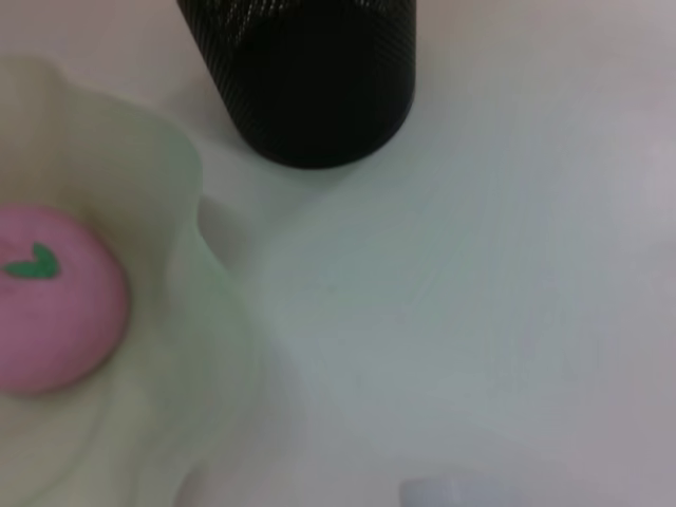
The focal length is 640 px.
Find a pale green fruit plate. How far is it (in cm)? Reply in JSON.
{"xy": [158, 191], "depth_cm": 21.5}
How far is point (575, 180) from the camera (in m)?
0.241
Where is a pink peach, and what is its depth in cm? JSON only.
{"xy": [49, 302], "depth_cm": 20.5}
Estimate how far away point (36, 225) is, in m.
0.220
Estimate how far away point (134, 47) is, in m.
0.290
